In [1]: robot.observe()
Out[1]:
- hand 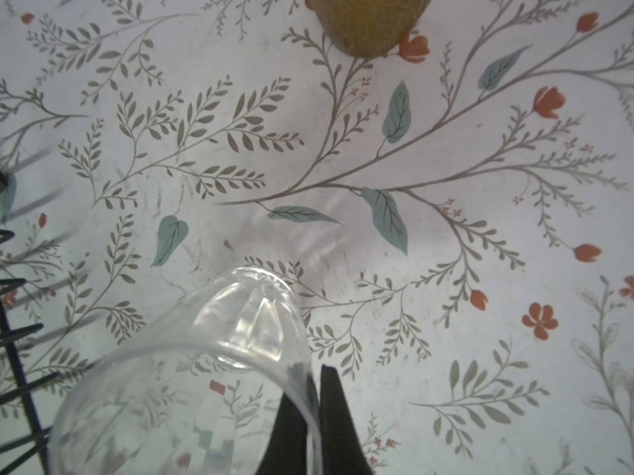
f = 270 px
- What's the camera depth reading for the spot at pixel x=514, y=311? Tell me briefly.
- About 14.0cm.
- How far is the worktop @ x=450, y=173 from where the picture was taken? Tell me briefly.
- 14.3cm from the camera.
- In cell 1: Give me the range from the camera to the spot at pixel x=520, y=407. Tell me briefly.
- Close to 14.1cm.
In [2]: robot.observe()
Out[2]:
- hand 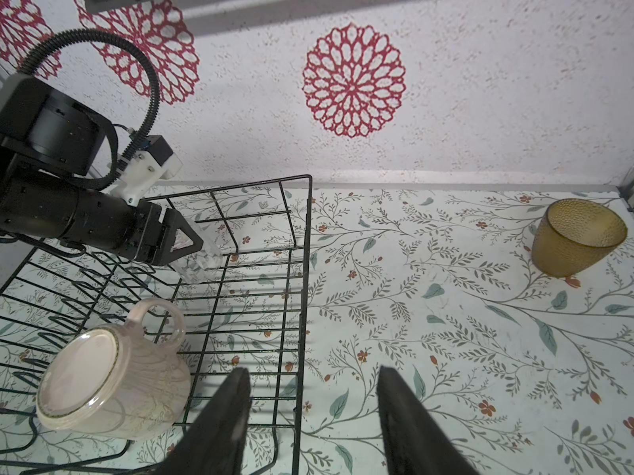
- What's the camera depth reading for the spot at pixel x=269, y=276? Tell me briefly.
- Depth: 44.1cm.
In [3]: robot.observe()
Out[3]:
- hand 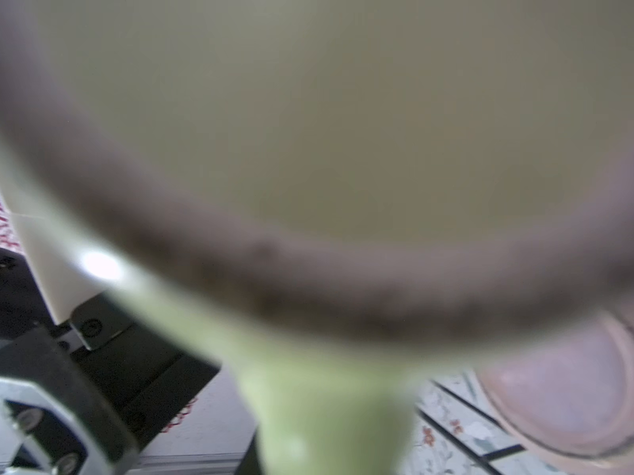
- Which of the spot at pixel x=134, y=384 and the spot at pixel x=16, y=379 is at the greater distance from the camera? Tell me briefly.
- It would be the spot at pixel x=134, y=384.
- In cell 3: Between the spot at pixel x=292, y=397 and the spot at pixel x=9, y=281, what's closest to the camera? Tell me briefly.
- The spot at pixel x=292, y=397, it seems.
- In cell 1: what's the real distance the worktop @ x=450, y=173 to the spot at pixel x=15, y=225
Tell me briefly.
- Straight line: 27.2cm.
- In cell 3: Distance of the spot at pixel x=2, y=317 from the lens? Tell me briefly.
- 15.5cm from the camera.
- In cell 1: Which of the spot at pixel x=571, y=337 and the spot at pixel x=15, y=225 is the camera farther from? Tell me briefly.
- The spot at pixel x=15, y=225 is more distant.
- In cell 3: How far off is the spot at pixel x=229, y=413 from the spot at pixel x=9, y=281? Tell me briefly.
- About 68.1cm, straight-line.
